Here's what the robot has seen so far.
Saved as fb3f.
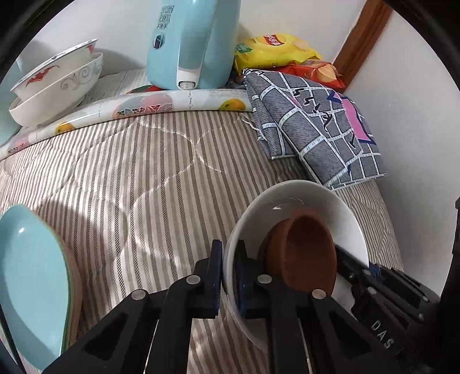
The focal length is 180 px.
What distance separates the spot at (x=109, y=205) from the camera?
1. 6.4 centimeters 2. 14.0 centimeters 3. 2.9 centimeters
2
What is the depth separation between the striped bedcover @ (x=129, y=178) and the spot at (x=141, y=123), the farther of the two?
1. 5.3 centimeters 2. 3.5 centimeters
2
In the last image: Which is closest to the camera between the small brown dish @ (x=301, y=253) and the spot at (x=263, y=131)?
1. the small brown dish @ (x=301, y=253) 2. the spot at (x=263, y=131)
1
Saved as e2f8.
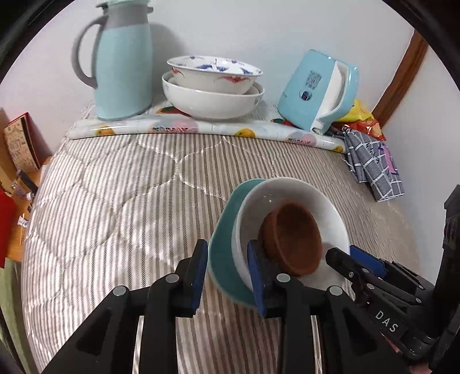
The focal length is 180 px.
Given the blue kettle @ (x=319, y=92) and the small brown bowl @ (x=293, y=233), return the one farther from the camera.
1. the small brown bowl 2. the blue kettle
2
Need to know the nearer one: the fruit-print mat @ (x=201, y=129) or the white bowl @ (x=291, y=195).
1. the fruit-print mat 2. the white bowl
2
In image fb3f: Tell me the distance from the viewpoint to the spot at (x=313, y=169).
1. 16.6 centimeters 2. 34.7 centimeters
1
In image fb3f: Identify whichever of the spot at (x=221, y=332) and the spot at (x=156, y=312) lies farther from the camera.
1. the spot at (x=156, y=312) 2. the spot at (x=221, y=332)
2
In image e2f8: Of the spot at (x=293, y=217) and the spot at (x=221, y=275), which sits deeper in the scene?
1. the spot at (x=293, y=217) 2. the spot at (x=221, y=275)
1
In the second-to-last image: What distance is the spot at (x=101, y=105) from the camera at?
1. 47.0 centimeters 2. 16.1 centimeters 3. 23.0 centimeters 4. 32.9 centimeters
2
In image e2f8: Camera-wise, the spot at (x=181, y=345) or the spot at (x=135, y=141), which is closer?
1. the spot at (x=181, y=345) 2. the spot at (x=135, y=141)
1
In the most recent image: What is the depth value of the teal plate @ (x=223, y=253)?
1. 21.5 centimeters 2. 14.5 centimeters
2
